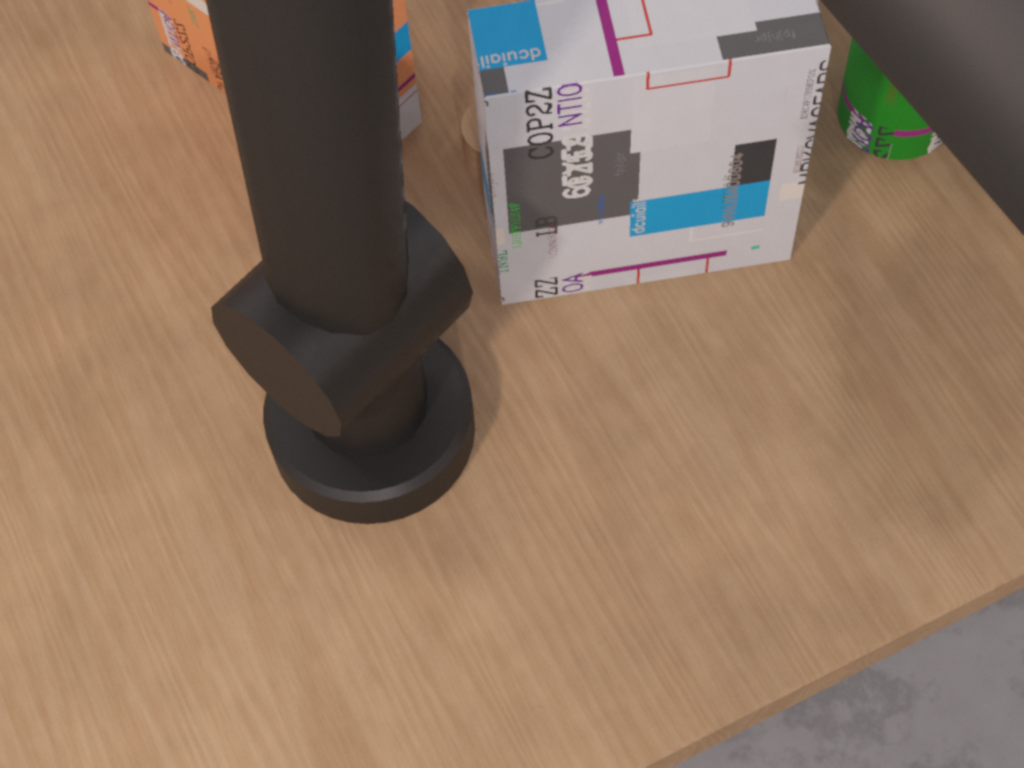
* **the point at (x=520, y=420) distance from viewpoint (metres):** 0.901
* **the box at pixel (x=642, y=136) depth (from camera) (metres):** 0.819
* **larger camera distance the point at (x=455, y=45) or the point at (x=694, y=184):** point at (x=455, y=45)
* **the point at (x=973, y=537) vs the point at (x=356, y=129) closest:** point at (x=356, y=129)
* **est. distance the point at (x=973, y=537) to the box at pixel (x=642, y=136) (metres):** 0.263
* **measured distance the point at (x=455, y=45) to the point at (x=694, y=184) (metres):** 0.229
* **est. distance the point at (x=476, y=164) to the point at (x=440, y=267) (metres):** 0.210
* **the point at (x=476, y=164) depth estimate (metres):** 0.963
